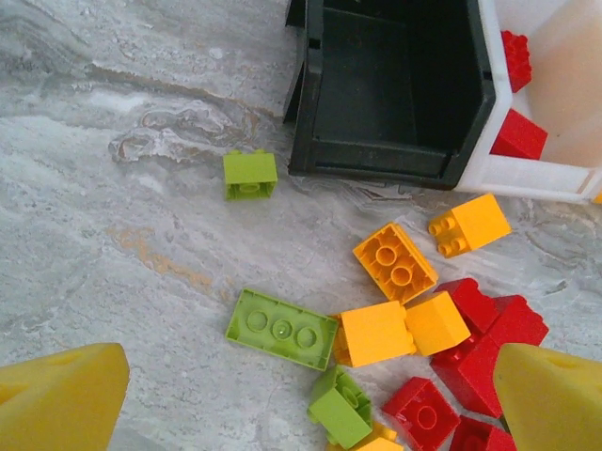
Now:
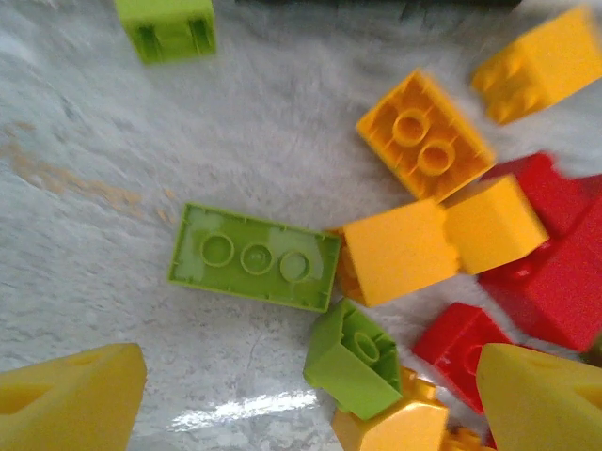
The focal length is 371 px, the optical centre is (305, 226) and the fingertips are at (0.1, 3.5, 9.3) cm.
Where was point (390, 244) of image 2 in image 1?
[370, 327]
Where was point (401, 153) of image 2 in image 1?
[380, 269]
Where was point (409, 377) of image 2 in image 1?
[378, 424]
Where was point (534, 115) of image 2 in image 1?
[468, 253]
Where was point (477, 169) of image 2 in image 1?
[427, 285]
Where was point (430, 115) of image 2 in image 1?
[399, 248]
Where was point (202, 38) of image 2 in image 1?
[263, 189]
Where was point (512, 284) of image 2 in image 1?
[449, 365]
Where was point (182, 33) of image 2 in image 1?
[254, 187]
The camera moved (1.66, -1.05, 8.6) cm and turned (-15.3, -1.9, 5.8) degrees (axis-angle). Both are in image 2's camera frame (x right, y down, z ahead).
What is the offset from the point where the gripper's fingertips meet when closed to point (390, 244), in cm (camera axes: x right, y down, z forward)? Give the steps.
Same point in image 1: (370, 327)
Lens distortion: small
With the camera's turn undone = (370, 327) rotated by (15.3, 1.9, -5.8) degrees = (385, 219)
Shift in y = 219 - 244 = -25 px
Pixels from centre = 219 - 226 = -7 px
Depth = (focal length × move down - pixels from centre × move ahead) / shift = (371 × (-1.05) - (-7) × 8.6) / (-25) = (-389.55 - (-60.2)) / (-25) = -329.35 / (-25) = 13.2 cm
Right of the camera = (x - centre x) × depth / focal length = (390 - 305) × 13.2 / 371 = 3.0 cm
Down from the camera = (y - centre y) × depth / focal length = (244 - 226) × 13.2 / 371 = 0.6 cm
Offset = (right, down, depth) - fingertips = (3.0, 0.6, 13.2) - (0.1, 3.5, 9.3) = (2.9, -2.9, 3.9) cm
Would the fingertips close on that exact spot? no
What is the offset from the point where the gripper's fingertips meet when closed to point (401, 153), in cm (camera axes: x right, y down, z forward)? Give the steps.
Same point in image 1: (380, 269)
Lens distortion: small
With the camera's turn undone = (380, 269) rotated by (15.3, 1.9, -5.8) degrees = (393, 161)
Shift in x = 393 - 401 = -8 px, too small to triangulate
Estimated depth ≈ 15.5 cm
Right of the camera = (x - centre x) × depth / focal length = (401 - 305) × 15.5 / 371 = 4.0 cm
Down from the camera = (y - centre y) × depth / focal length = (153 - 226) × 15.5 / 371 = -3.0 cm
Offset = (right, down, depth) - fingertips = (4.0, -3.0, 15.5) - (0.1, 3.5, 9.3) = (3.9, -6.5, 6.2) cm
Would the fingertips close on that exact spot? no
